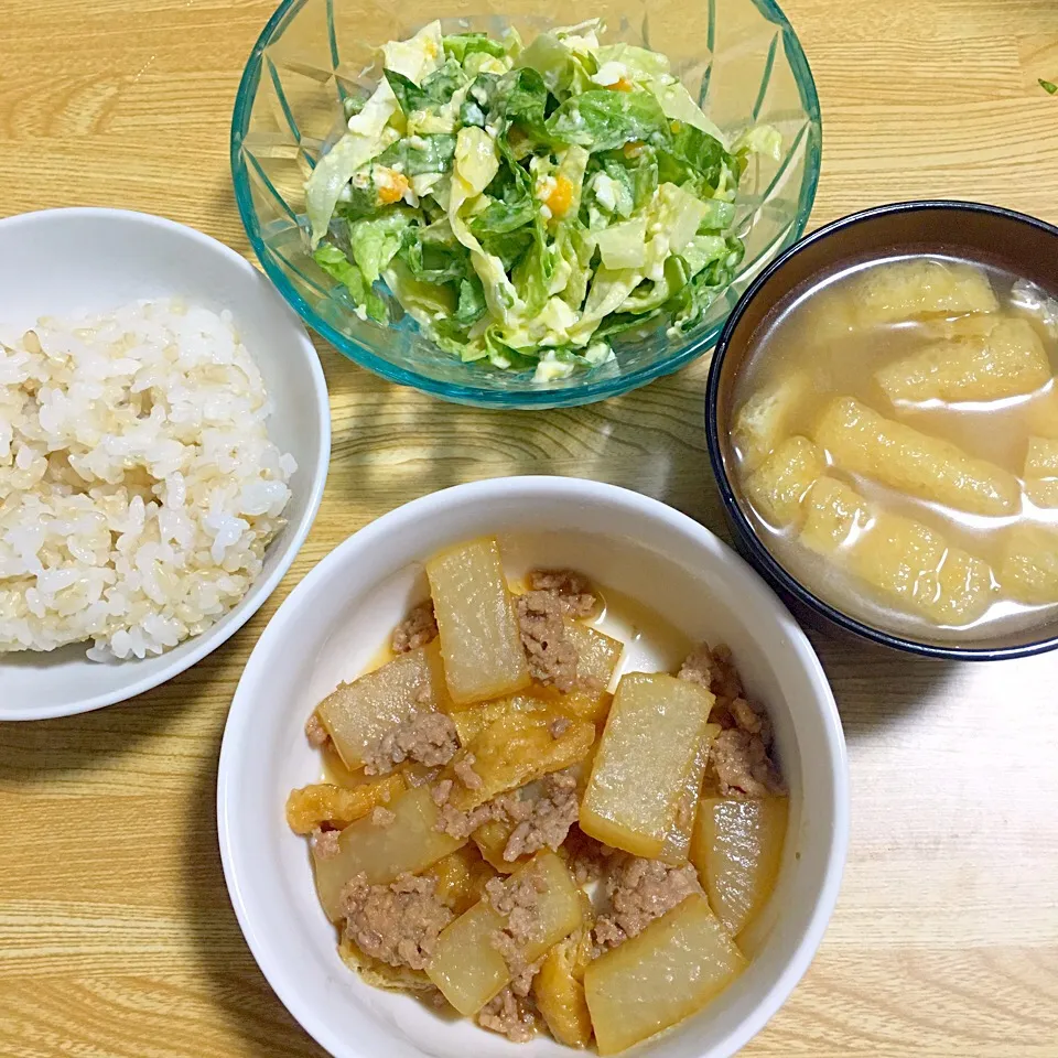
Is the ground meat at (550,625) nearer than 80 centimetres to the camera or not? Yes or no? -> yes
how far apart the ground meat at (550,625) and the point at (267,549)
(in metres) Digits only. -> 0.077
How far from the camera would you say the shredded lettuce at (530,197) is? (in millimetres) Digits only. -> 372
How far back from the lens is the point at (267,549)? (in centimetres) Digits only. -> 38.3
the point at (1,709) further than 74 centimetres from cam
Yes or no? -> no
